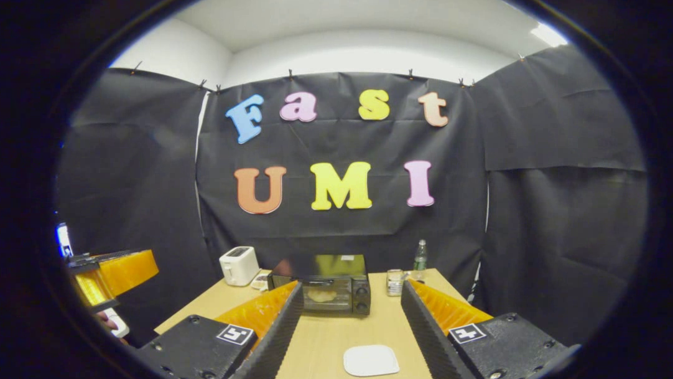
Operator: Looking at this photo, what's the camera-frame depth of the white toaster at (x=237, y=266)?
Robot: Approximately 78.3 cm.
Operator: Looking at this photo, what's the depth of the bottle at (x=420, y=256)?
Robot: Approximately 86.3 cm.
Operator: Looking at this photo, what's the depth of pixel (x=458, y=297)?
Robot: Approximately 57.7 cm.
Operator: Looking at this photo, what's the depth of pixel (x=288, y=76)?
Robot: Approximately 116.9 cm.
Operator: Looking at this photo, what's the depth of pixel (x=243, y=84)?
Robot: Approximately 113.8 cm.
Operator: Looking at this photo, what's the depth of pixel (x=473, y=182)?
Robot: Approximately 106.5 cm.
